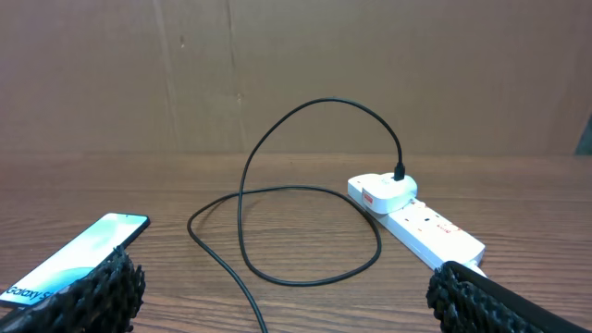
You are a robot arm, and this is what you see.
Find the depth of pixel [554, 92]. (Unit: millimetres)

~539 mm

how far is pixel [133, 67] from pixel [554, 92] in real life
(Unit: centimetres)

~80.2 cm

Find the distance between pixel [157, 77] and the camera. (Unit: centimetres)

~60.4 cm

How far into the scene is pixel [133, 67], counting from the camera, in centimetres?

~60.2 cm

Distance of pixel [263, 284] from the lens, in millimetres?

~322 mm

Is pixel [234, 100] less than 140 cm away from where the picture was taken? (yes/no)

Yes

